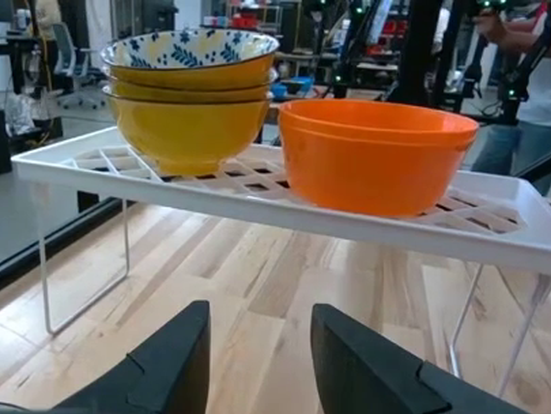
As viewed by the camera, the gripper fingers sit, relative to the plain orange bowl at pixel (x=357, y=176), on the left.
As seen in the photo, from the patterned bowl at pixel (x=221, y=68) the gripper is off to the right.
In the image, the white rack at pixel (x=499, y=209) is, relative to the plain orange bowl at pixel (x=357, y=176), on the right.
